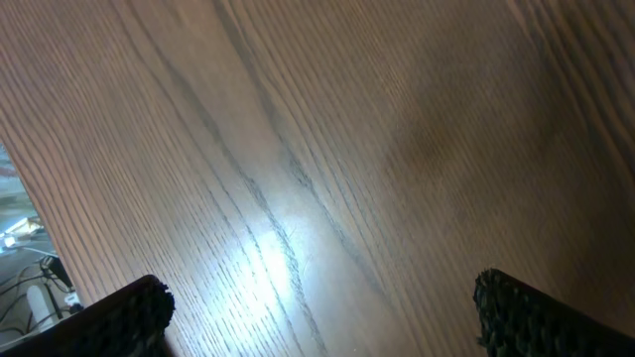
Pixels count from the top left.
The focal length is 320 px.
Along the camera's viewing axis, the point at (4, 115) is 31.7 centimeters out.
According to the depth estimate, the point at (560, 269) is 22.9 centimeters from the camera.
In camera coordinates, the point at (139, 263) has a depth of 29.4 centimeters.
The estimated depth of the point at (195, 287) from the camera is 28.4 centimeters.
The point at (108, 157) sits 29.6 centimeters from the camera.
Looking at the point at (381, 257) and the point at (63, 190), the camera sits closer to the point at (381, 257).
